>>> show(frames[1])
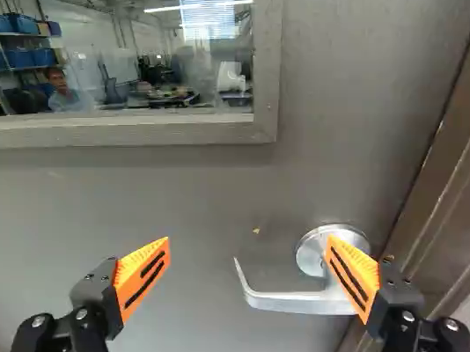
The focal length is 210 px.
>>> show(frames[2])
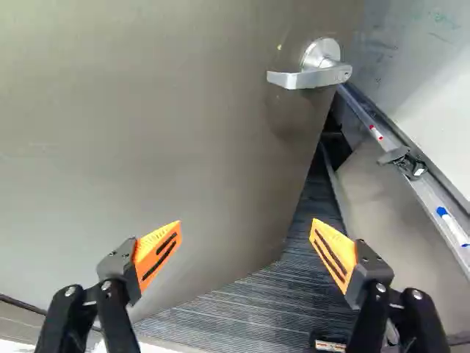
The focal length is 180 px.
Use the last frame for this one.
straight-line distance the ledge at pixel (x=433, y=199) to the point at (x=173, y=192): 76.6 cm
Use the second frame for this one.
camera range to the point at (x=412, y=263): 71.3 cm
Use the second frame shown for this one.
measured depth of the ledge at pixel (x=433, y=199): 53.0 cm
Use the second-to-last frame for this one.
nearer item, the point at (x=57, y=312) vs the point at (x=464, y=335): the point at (x=464, y=335)
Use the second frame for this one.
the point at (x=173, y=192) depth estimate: 42.0 cm
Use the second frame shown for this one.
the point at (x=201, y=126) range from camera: 33.9 cm
